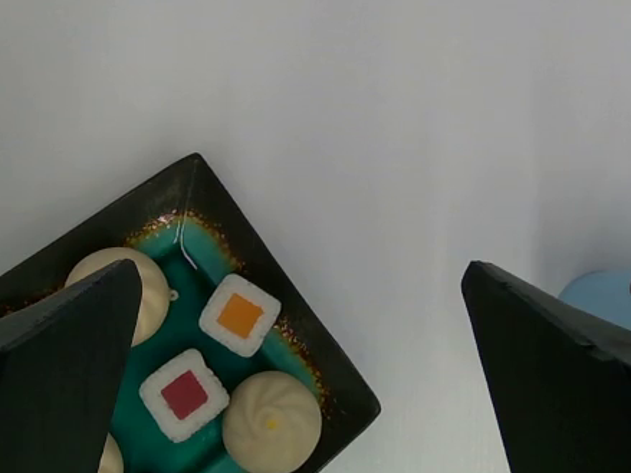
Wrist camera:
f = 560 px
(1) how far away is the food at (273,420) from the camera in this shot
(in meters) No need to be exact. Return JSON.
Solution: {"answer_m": 0.32}
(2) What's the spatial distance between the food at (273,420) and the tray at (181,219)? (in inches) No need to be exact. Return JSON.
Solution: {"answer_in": 5}
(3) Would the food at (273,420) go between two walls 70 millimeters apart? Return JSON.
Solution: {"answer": true}
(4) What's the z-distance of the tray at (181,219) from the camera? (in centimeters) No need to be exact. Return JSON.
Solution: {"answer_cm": 36}
